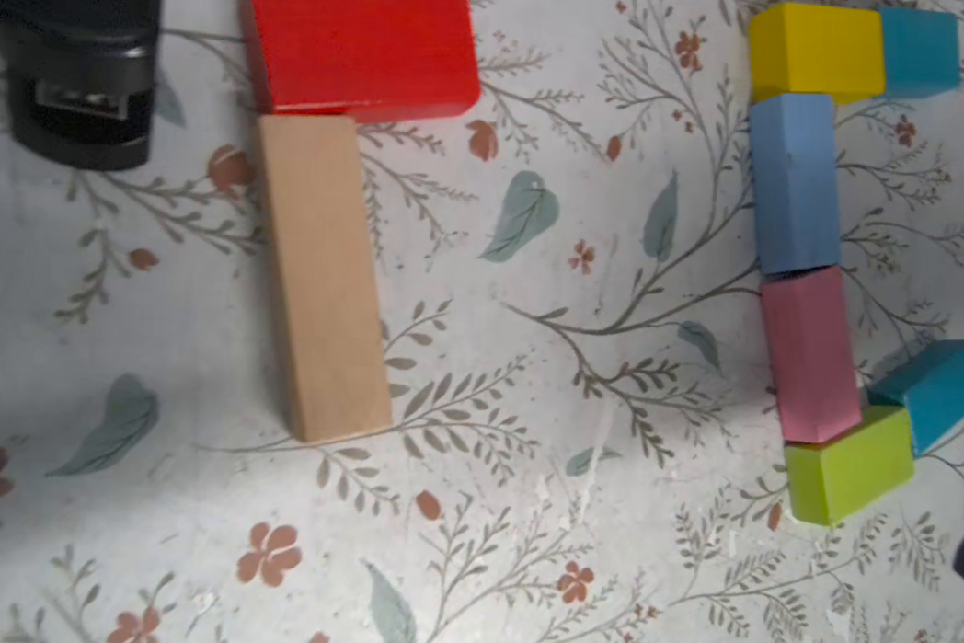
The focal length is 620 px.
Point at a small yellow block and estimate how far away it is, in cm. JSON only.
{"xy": [812, 46], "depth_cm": 22.9}
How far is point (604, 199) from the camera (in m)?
0.21
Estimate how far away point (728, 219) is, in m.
0.23
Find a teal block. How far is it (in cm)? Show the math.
Position in the image: (935, 386)
Edges: (910, 359), (961, 419)
Span in the image = sqrt((961 - 910)^2 + (419 - 359)^2) = 79 px
Physical span: about 3.4 cm
Distance = focal length * physical span / span in the image = 620 * 3.4 / 79 = 26.7 cm
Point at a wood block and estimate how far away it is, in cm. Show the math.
Position in the image: (340, 398)
Edges: (277, 280), (373, 269)
Span in the image = sqrt((373 - 277)^2 + (280 - 269)^2) = 97 px
Physical span: about 2.4 cm
Distance = focal length * physical span / span in the image = 620 * 2.4 / 97 = 15.3 cm
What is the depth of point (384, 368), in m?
0.16
